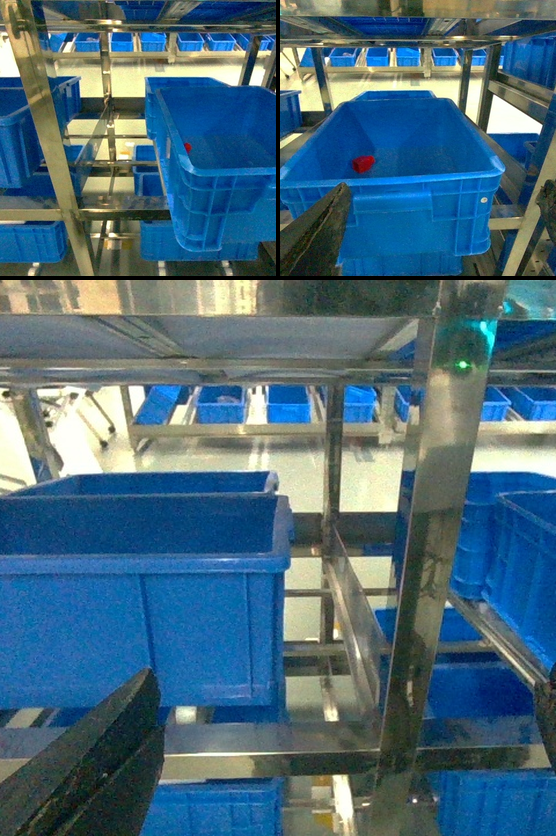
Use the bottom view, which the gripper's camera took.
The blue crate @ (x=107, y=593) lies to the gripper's left.
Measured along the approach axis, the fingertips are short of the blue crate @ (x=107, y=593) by 29.5 centimeters.
